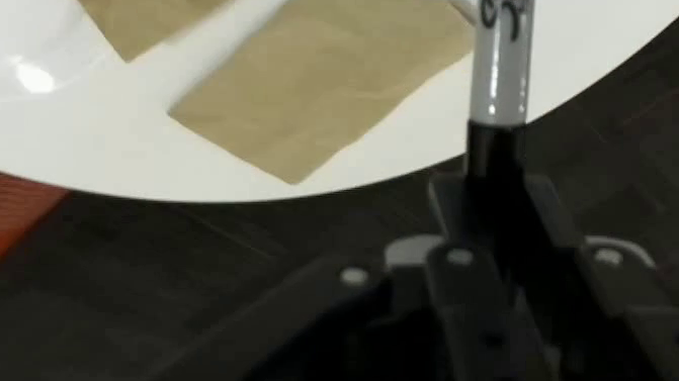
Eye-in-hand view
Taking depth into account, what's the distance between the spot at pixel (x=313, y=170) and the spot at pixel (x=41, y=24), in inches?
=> I'd say 7.7 in.
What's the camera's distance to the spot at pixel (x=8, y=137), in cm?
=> Estimated at 43.4 cm.
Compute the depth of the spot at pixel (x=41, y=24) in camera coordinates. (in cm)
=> 37.6 cm, roughly.
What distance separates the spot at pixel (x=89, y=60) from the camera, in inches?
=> Around 15.7 in.
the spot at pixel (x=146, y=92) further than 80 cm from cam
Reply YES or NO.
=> NO
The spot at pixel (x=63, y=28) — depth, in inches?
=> Approximately 15.0 in.
